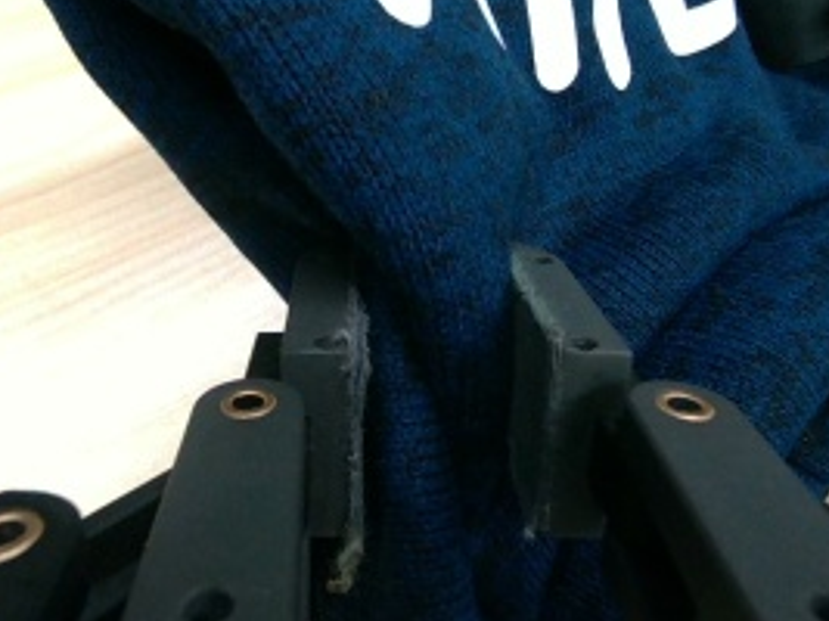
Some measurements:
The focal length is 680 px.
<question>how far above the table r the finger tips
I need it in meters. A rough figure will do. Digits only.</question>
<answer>0.12</answer>
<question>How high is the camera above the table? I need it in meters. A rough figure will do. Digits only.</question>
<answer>0.21</answer>
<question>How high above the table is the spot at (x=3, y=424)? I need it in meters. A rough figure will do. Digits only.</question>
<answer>0.00</answer>
